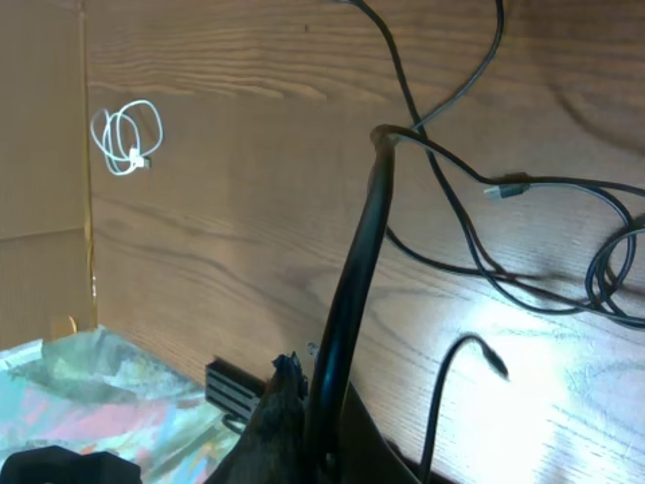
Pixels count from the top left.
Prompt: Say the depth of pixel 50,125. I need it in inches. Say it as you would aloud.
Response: Twenty-eight inches.

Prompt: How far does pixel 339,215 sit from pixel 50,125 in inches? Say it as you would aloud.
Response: Twenty-two inches.

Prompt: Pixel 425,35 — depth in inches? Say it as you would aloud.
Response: Sixteen inches.

